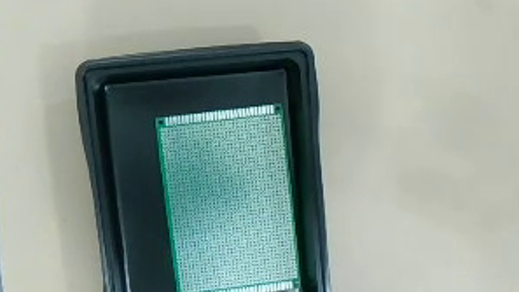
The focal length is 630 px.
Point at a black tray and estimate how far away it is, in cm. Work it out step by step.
Position in the image: (128, 95)
Endpoints: (97, 218), (323, 193)
Size in pixels = √((323 − 97)² + (218 − 193)²) = 227 px
True size ≈ 13.4 cm
Depth = focal length × true size ÷ size in pixels = 630 × 13.4 ÷ 227 = 37.2 cm
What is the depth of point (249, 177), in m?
0.393
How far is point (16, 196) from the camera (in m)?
0.387
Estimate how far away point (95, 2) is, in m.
0.382
